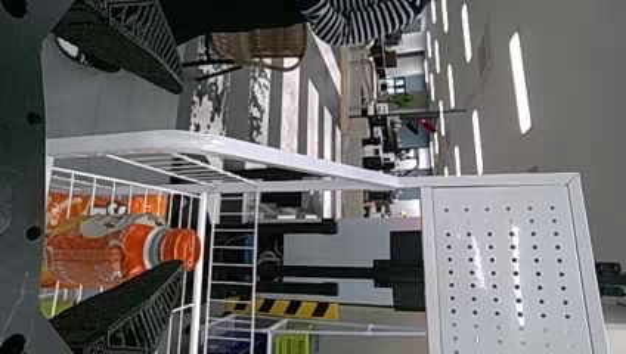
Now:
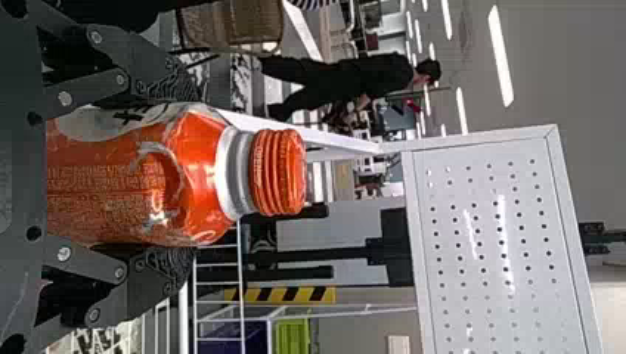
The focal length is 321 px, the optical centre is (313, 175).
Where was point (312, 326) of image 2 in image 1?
[312, 343]
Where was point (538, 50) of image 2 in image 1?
[558, 79]
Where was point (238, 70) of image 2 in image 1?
[258, 80]
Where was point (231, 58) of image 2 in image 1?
[251, 69]
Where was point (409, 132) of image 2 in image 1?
[422, 150]
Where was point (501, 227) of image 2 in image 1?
[517, 272]
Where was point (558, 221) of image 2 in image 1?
[577, 270]
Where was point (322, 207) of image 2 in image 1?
[332, 223]
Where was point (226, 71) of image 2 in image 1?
[246, 81]
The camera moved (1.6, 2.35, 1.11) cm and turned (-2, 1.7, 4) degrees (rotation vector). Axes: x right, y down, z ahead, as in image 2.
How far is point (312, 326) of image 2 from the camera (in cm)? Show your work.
Match in image 1: (312, 343)
Lens distortion: small
With the camera's turn undone = (312, 343) rotated by (2, -1.7, -4) degrees = (314, 329)
Disparity in y = 329 - 326 = 3 px, too small to triangulate
Estimated depth: about 179.3 cm
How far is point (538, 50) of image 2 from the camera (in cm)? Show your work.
Match in image 1: (558, 79)
Lens distortion: small
With the camera's turn undone = (558, 79) rotated by (2, -1.7, -4) degrees = (539, 52)
Disparity in y = 52 - 50 = 2 px, too small to triangulate
Estimated depth: about 316.0 cm
